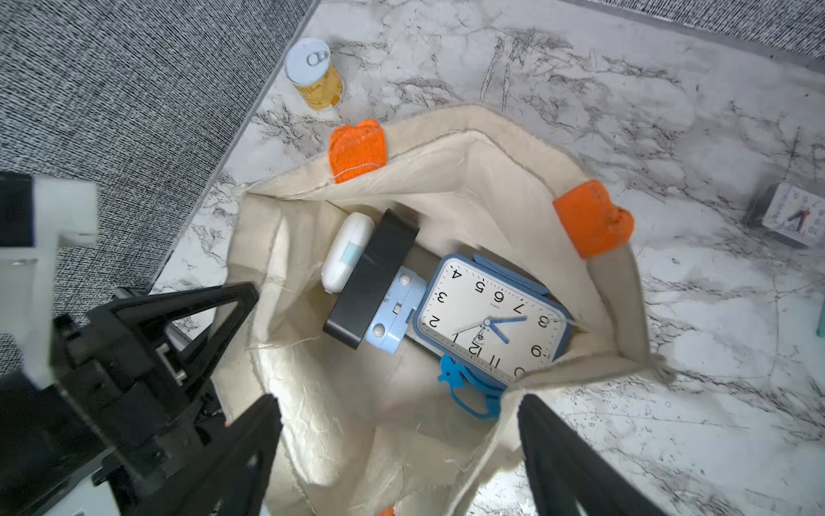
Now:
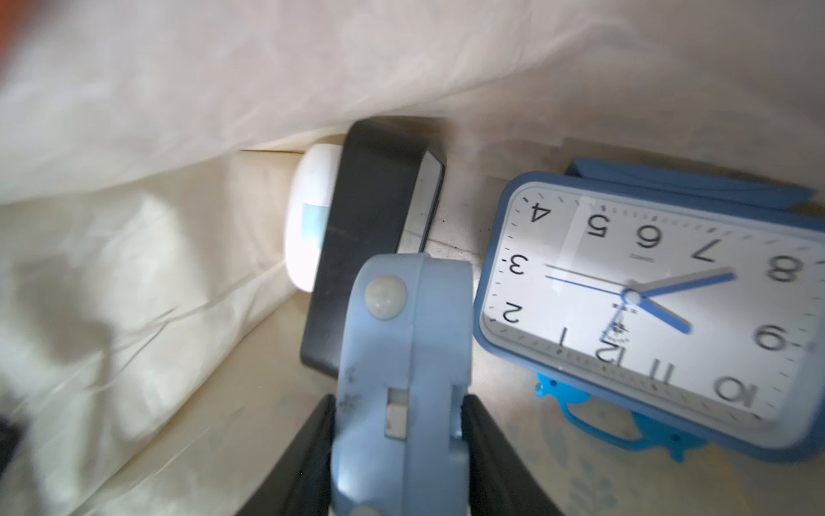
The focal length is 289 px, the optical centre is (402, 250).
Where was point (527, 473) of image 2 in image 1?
on the gripper
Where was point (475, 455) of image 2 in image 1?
on the gripper
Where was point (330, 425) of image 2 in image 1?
on the gripper
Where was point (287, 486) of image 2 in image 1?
on the gripper
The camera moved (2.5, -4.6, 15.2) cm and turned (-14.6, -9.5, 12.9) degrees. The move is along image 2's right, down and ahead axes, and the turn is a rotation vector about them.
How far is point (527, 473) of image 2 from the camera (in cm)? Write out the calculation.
In image 1: it moves with the camera, so can't triangulate
Estimated depth: about 6.3 cm
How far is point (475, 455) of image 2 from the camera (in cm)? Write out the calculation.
In image 1: it moves with the camera, so can't triangulate
Estimated depth: about 7.5 cm
